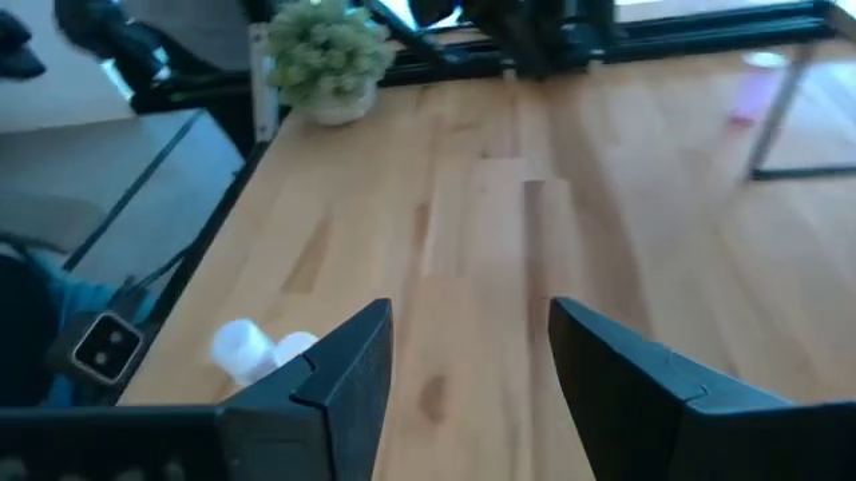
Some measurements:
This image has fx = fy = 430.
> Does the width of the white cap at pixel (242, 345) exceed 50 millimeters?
Nope.
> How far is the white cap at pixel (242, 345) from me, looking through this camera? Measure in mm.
Approximately 275 millimeters.
